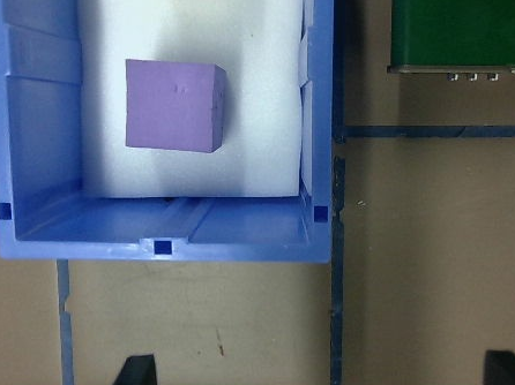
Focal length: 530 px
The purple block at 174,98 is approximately 6.5cm in width.
